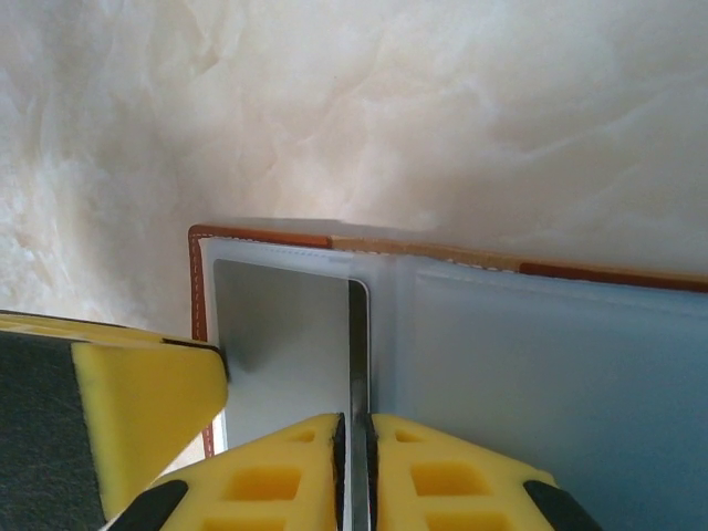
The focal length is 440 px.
| point column 458, row 489 observed depth | 2.8 inches. |
| point column 593, row 368 distance from viewpoint | 2.8 inches. |
| more distant: point column 579, row 65 or point column 370, row 193 | Point column 370, row 193. |
| real distance point column 608, row 511 to point column 370, row 193 | 2.9 inches. |
| d(point column 74, row 268, point column 458, row 489) | 8.1 inches. |
| point column 513, row 164 depth from viewpoint | 3.0 inches. |
| depth reading for point column 74, row 268 | 8.2 inches. |
